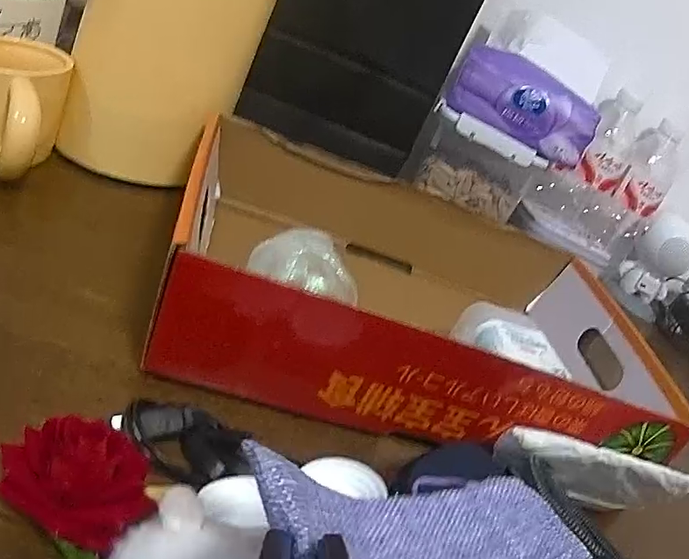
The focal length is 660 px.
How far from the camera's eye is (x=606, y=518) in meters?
0.368

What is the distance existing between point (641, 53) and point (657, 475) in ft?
1.830

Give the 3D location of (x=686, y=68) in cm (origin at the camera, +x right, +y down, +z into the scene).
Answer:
(41.1, -27.0, 68.8)

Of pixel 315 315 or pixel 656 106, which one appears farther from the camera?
pixel 656 106

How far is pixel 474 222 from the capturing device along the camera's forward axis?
53.0cm

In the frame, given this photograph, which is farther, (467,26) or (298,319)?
(467,26)

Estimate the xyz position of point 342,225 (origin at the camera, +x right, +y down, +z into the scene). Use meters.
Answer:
(-0.001, -0.043, 0.522)

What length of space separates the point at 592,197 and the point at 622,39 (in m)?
0.193

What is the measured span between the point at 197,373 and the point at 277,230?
217mm

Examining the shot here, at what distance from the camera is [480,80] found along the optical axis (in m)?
0.577

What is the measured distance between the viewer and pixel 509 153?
0.588 m

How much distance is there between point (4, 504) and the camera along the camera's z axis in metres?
0.214

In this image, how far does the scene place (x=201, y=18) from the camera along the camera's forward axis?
428mm

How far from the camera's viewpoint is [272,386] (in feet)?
1.026

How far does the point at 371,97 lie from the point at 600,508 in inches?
16.15

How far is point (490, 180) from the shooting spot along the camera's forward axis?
2.034ft

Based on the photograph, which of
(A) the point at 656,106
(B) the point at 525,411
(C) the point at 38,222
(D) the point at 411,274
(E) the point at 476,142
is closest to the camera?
(B) the point at 525,411

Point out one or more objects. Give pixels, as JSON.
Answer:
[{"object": "purple pouch", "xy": [452, 539]}]
